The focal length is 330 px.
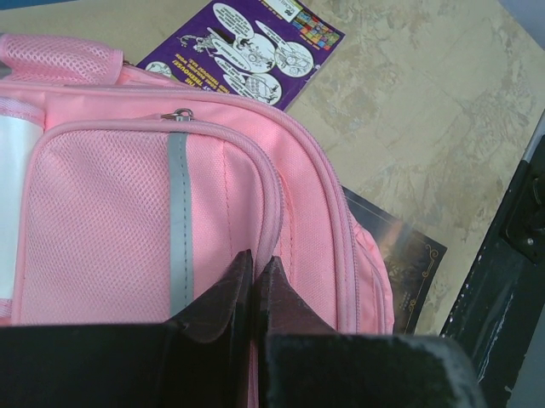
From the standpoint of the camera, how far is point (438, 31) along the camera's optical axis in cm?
47.1

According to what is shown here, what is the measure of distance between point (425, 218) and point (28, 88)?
1.293 ft

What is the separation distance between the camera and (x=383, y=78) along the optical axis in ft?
1.384

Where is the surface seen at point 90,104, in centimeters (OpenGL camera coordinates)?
(-10.4, 5.7, -18.3)

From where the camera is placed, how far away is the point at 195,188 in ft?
0.525

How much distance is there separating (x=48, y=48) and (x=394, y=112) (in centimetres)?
36.2

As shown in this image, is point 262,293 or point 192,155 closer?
point 262,293

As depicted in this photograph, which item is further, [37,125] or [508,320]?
[508,320]

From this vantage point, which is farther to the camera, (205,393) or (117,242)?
(117,242)

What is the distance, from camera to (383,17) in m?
0.442

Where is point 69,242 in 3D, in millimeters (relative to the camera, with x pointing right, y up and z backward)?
(-104, -18, -164)

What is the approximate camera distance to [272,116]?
0.172m

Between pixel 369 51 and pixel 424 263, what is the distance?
27.3 cm

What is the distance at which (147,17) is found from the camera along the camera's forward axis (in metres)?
0.339

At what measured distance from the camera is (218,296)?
94 mm

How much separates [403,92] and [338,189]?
1.088 feet

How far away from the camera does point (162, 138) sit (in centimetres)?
16.1

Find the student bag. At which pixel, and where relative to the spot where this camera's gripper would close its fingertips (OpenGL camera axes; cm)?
[103,213], offset (-7.8, 2.1, -1.5)
